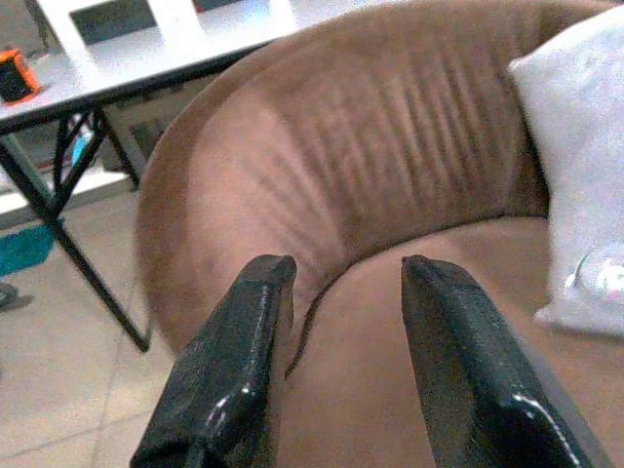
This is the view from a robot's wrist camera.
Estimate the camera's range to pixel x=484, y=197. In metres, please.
About 0.702 metres
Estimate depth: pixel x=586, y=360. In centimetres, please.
About 46.3 centimetres
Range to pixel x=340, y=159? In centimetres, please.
About 65.0 centimetres
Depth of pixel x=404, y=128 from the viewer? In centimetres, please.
About 65.8 centimetres
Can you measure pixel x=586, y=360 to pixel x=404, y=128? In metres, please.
About 0.396 metres
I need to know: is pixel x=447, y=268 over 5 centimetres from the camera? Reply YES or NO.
YES
